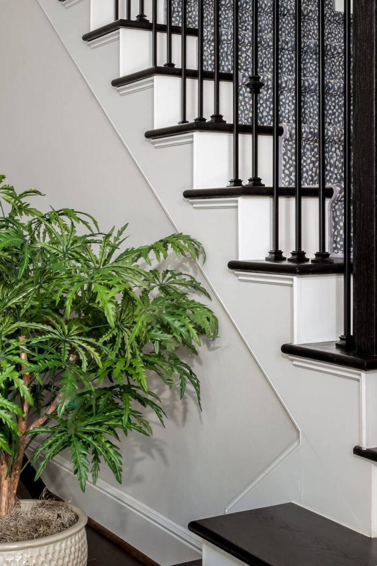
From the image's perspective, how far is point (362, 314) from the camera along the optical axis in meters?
1.72

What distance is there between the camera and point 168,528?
8.20 feet

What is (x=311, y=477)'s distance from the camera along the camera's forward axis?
1.86 metres

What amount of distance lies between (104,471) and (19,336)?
3.27 feet

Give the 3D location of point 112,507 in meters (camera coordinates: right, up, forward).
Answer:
(-0.22, -0.66, 2.80)

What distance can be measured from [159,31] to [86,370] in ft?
3.55

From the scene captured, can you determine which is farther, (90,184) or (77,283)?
(90,184)

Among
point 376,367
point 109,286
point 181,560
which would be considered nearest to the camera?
point 376,367

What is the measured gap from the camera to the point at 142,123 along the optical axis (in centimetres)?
244

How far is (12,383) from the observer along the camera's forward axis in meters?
2.03

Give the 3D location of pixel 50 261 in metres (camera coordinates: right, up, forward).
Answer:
(-0.30, 0.05, 2.06)

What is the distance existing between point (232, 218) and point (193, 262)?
0.70 feet

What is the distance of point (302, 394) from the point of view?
1869 millimetres

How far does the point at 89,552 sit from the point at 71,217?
1.02 metres

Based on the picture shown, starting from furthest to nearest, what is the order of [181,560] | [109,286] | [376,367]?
[181,560]
[109,286]
[376,367]

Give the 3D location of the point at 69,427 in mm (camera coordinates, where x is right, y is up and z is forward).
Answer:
(-246, -298, 1969)

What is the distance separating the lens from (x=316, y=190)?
200cm

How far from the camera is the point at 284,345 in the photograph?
189cm

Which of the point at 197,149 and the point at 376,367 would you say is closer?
the point at 376,367

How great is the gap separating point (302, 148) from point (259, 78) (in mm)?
212

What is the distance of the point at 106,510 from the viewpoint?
285 centimetres

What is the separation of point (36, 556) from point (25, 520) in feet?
0.51

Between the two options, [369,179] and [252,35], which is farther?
[252,35]
